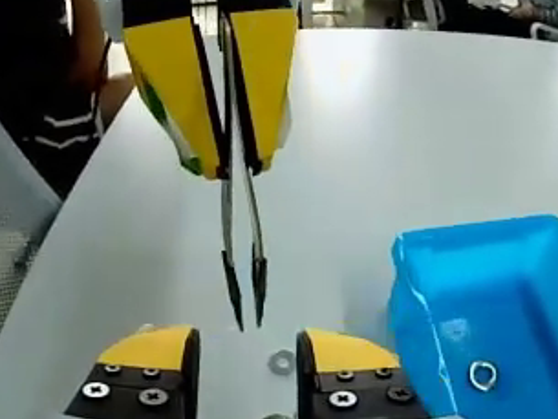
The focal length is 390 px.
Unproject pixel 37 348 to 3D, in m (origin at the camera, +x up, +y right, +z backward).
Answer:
(-0.093, -0.146, -0.197)

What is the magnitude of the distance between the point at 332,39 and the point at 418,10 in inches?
74.27

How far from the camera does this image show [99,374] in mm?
79

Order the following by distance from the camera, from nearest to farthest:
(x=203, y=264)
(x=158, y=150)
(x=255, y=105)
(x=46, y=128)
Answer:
1. (x=255, y=105)
2. (x=203, y=264)
3. (x=158, y=150)
4. (x=46, y=128)

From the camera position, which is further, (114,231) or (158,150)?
(158,150)

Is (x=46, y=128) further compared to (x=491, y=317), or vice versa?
(x=46, y=128)

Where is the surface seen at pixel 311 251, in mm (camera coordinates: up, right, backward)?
(-29, 23, -264)

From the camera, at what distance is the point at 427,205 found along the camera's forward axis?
0.294m

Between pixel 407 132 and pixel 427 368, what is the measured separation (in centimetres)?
27.5

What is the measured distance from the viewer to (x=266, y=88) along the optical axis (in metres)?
0.098

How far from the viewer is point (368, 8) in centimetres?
254.0

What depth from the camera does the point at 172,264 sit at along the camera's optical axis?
25.6cm

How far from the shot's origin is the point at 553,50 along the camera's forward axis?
2.074 feet

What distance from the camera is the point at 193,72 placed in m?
0.096

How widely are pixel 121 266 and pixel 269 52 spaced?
8.02 inches

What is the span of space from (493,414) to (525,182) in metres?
0.230

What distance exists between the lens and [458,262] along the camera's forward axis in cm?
21.1

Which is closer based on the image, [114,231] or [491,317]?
[491,317]

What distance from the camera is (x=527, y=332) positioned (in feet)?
0.650

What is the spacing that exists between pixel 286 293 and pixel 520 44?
0.749 m

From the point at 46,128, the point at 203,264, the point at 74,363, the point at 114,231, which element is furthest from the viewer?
the point at 46,128

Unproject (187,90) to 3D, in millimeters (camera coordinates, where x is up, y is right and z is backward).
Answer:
(31, -24, -95)

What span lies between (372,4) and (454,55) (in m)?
2.341
